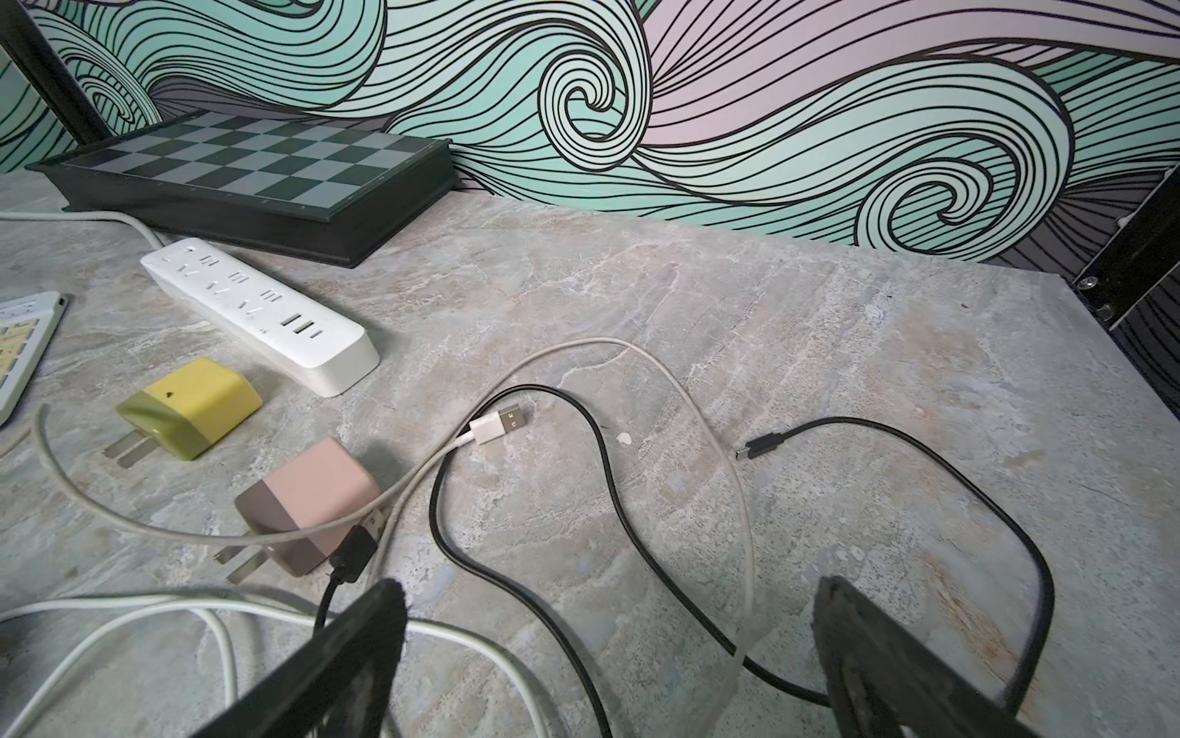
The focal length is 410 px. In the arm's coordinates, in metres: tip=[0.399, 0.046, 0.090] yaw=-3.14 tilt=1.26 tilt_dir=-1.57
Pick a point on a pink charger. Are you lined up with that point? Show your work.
Pink charger: at (313, 505)
Where the gripper would land if lowered vertically: (604, 688)
Error right in the picture ≈ -0.130 m
Error up in the picture ≈ 0.057 m
Picture right, in the arm's axes = (cos(yaw), sin(yaw)) = (cos(-3.14), sin(-3.14)) = (-1.000, -0.002)
Picture up, in the arm's axes = (-sin(yaw), cos(yaw)) = (0.002, -1.000)
Move = error right · picture right + error up · picture up = -0.130 · (-1.000, -0.002) + 0.057 · (0.002, -1.000) = (0.130, -0.057) m
Target = tip + move = (0.399, 0.046) + (0.130, -0.057) = (0.529, -0.011) m
Length of the move = √(0.130² + (-0.057)²) = 0.142 m
Lined up (within 0.02 m)? 0.142 ≥ 0.02, so no
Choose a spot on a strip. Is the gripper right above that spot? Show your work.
Strip: at (255, 312)
Where the gripper would land if lowered vertically: (604, 688)
Error right in the picture ≈ -0.231 m
Error up in the picture ≈ 0.183 m
Picture right, in the arm's axes = (cos(yaw), sin(yaw)) = (cos(-3.14), sin(-3.14)) = (-1.000, -0.002)
Picture up, in the arm's axes = (-sin(yaw), cos(yaw)) = (0.002, -1.000)
Move = error right · picture right + error up · picture up = -0.231 · (-1.000, -0.002) + 0.183 · (0.002, -1.000) = (0.231, -0.183) m
Target = tip + move = (0.399, 0.046) + (0.231, -0.183) = (0.630, -0.137) m
Length of the move = √(0.231² + (-0.183)²) = 0.295 m
Lined up (within 0.02 m)? 0.295 ≥ 0.02, so no
